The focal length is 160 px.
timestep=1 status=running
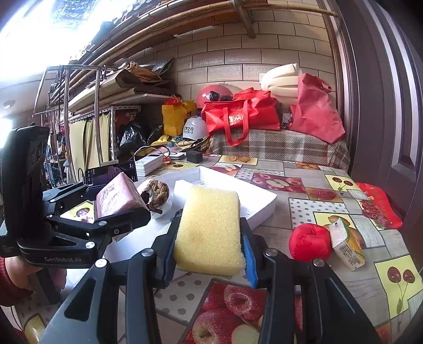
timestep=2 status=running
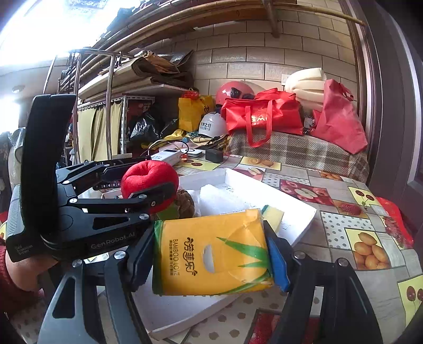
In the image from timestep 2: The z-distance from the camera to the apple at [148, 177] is 17 centimetres.
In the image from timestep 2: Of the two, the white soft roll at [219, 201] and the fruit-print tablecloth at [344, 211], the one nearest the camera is the white soft roll.
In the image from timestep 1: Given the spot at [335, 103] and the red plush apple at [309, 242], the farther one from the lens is the spot at [335, 103].
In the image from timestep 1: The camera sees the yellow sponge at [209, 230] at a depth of 9 centimetres.
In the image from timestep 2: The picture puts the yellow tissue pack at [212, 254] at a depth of 9 centimetres.
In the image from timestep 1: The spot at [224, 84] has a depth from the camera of 94 centimetres.
